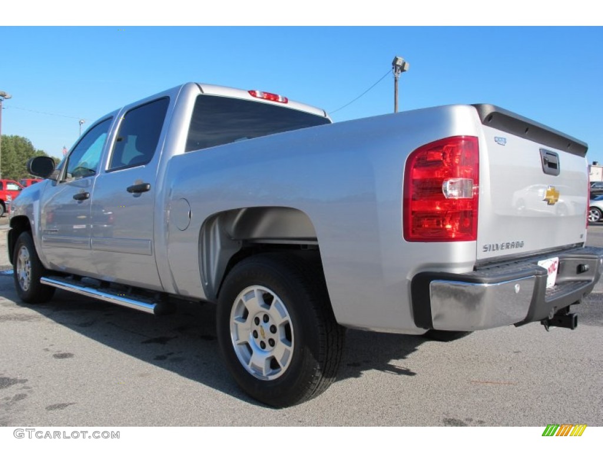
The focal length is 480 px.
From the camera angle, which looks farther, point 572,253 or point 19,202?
point 19,202

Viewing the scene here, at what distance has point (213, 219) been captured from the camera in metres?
3.20

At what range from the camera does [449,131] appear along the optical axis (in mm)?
2193

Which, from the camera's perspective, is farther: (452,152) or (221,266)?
(221,266)

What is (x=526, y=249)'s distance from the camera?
2.69 m

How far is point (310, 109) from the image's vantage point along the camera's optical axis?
4.79 meters

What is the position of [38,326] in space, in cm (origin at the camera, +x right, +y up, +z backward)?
(-259, -99, -475)

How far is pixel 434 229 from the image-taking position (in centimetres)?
219

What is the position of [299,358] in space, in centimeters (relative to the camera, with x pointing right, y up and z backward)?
(-1, -72, -263)

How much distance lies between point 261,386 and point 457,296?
52.6 inches

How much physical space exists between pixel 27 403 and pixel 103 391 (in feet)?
1.39

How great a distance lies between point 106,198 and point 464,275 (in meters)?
3.12

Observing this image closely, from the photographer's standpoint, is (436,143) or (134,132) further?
(134,132)

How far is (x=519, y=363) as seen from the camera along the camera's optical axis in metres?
3.63

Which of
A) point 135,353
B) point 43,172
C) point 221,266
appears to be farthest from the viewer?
point 43,172

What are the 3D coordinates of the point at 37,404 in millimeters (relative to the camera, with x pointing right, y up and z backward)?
(-1594, -1078, -2914)

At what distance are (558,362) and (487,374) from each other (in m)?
0.65

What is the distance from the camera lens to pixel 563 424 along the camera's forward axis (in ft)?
8.64

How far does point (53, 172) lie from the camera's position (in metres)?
5.20

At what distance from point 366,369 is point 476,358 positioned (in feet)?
3.07

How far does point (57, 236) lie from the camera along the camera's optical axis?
4.88 meters

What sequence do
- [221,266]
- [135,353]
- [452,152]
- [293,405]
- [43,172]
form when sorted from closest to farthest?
[452,152], [293,405], [221,266], [135,353], [43,172]

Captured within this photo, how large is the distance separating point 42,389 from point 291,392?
170cm
